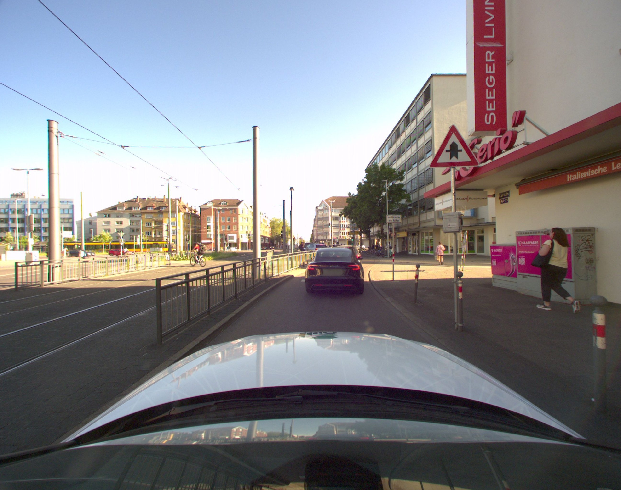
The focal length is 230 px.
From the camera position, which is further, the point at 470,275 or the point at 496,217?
the point at 470,275

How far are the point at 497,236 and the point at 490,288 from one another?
1.96 meters

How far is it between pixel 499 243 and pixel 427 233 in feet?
75.2

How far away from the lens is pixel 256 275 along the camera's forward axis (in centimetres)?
795

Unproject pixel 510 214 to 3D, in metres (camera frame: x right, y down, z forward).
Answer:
(6.21, -0.90, 7.36)

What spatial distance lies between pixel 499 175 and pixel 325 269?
559 centimetres

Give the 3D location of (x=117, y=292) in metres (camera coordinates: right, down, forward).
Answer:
(-6.24, 1.51, 7.35)

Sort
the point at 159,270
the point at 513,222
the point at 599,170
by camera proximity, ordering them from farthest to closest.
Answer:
the point at 159,270, the point at 513,222, the point at 599,170

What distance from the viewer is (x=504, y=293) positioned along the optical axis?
6.53 metres

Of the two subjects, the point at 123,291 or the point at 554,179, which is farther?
the point at 123,291

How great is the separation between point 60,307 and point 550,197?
12.6m

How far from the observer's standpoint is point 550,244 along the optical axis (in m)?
4.78

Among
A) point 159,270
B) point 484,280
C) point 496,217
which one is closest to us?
point 496,217

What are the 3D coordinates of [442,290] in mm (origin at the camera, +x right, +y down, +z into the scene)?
(3950, 1428, 7172)

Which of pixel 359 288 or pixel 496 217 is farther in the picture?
pixel 496 217

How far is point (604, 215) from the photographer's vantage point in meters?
5.02

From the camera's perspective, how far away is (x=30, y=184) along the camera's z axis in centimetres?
2149

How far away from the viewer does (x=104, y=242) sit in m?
56.1

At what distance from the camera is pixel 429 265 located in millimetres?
16037

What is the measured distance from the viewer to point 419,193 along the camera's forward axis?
29.1 m

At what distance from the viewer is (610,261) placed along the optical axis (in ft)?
16.2

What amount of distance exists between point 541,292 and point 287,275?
27.1 feet

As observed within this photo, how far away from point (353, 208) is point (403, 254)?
32.2 ft
